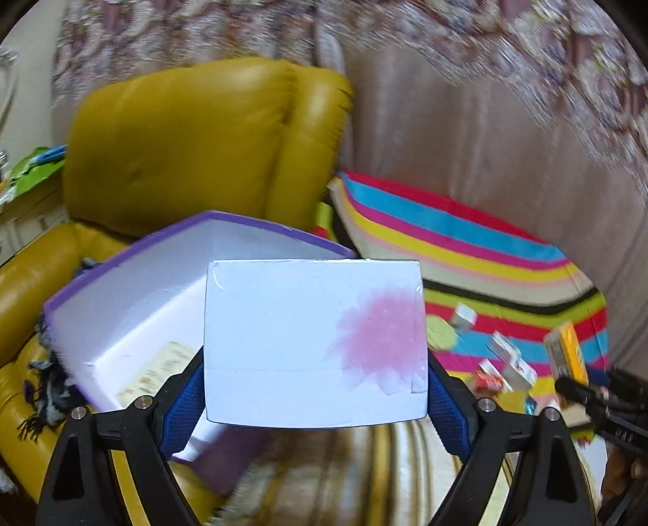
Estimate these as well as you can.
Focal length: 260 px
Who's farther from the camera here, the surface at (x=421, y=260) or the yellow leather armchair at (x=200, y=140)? the surface at (x=421, y=260)
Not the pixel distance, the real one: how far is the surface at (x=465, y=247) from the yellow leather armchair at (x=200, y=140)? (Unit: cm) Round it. approximately 69cm
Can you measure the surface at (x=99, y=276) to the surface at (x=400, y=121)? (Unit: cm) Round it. approximately 67cm
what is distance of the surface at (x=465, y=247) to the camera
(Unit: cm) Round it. approximately 67cm
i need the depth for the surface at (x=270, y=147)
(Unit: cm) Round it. approximately 40cm
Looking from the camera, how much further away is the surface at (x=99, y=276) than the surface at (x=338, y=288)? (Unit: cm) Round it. approximately 12cm
